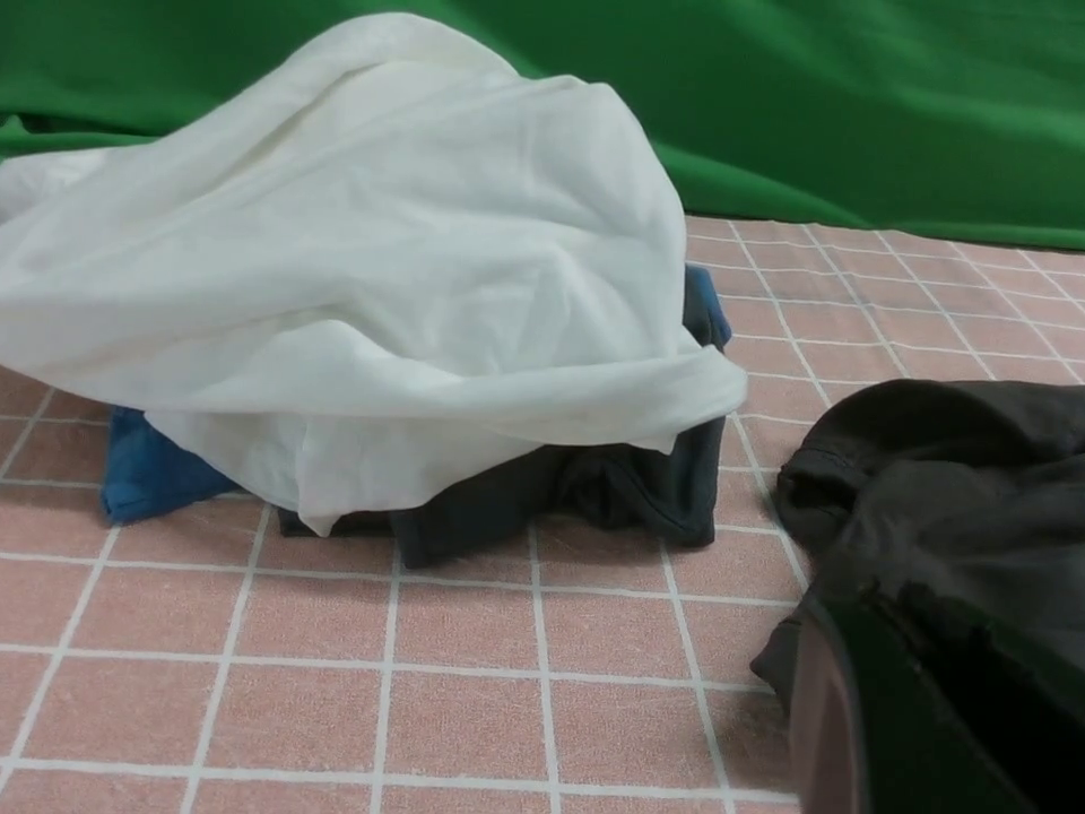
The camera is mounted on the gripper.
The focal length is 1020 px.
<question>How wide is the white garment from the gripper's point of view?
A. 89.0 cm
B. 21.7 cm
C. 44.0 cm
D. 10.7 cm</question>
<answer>B</answer>
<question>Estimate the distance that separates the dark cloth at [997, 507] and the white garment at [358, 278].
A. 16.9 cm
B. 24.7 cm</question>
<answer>B</answer>
